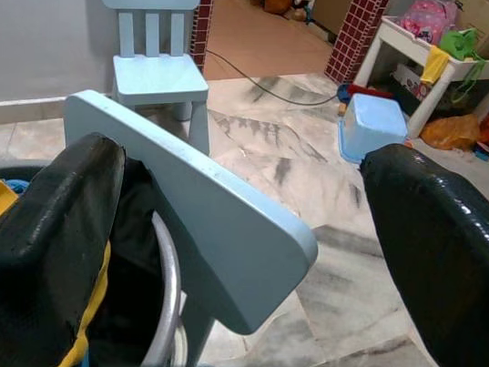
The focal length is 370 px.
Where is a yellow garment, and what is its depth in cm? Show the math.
Pixel: (438, 58)
Endpoints: (429, 84), (441, 49)
Size in pixels = √((441 - 429)² + (84 - 49)²) = 37 px
Real size ≈ 14.0 cm
Depth = focal length · real size / size in pixels = 370 · 14.0 / 37 = 140.0 cm
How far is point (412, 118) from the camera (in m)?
1.625
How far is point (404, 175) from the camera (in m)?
0.081
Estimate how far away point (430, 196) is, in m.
0.073
